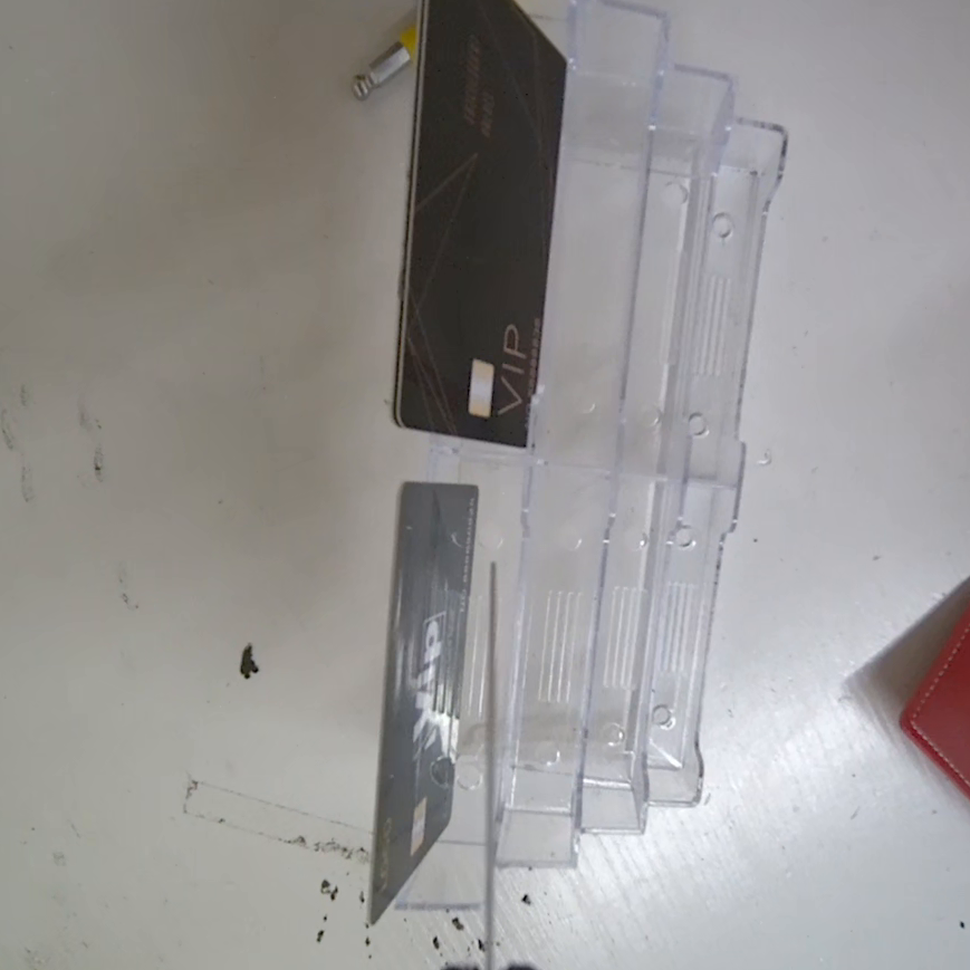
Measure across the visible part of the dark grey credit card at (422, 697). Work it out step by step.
Actual span ~ 8.3 cm
Edges: (407, 878), (440, 483)
Span in the image = sqrt((440 - 407)**2 + (878 - 483)**2) = 396 px
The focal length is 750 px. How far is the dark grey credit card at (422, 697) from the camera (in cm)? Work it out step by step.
Depth = focal length * actual span / span in the image = 750 * 8.3 / 396 = 15.7 cm
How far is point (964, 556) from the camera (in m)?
0.27
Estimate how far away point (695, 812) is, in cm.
28.0
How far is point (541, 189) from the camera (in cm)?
17.2
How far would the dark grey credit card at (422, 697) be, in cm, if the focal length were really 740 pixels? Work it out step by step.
Depth = focal length * actual span / span in the image = 740 * 8.3 / 396 = 15.5 cm
